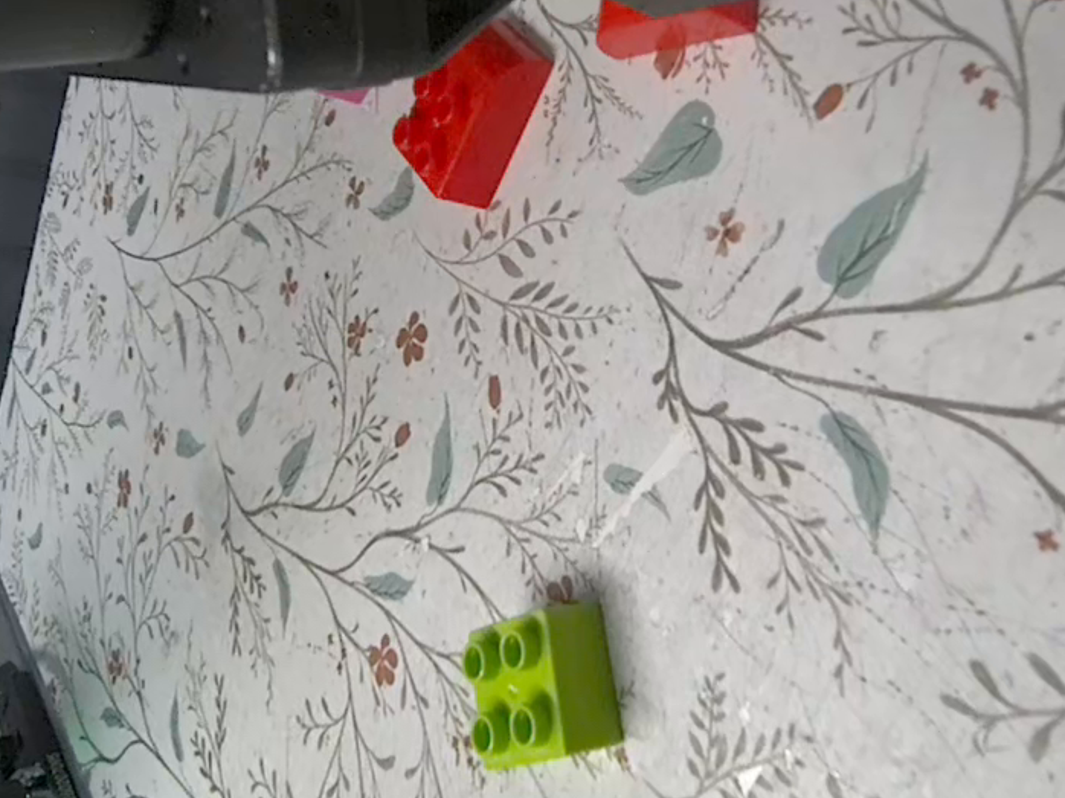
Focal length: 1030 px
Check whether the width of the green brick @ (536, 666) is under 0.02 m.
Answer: nope
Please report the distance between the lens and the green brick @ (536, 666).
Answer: 24.9 cm
